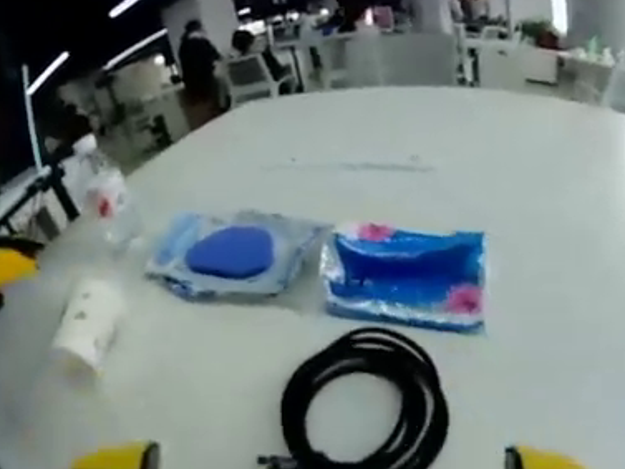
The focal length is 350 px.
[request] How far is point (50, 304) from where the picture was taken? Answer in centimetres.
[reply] About 41.0 centimetres
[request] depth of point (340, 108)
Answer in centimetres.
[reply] About 83.5 centimetres
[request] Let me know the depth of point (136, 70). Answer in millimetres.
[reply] About 4770 millimetres
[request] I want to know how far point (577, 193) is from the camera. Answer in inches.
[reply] About 13.9 inches
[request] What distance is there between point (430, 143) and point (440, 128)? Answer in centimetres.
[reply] About 8.9 centimetres
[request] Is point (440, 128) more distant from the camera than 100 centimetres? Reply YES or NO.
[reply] NO
